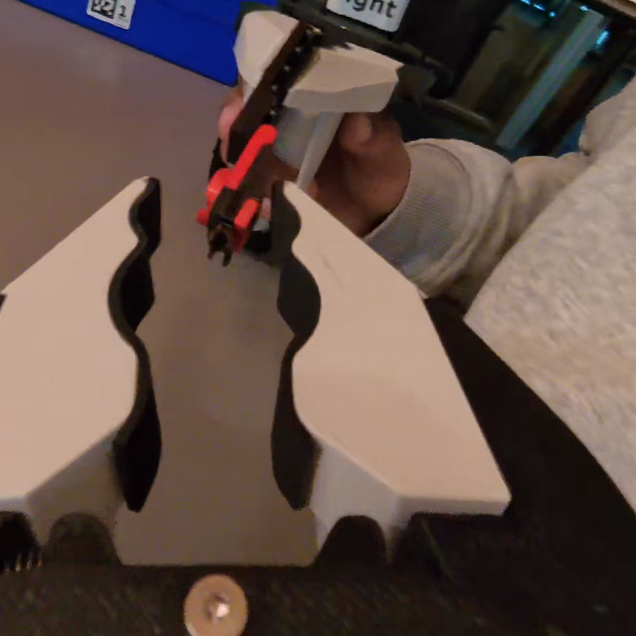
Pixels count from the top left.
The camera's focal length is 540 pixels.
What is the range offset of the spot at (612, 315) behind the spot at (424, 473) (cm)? 17.5 cm.
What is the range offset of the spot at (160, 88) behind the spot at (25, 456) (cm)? 36.1 cm.
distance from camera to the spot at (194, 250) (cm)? 29.4 cm.
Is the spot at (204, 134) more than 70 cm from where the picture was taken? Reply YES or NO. NO.
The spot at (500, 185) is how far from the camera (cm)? 36.1 cm.
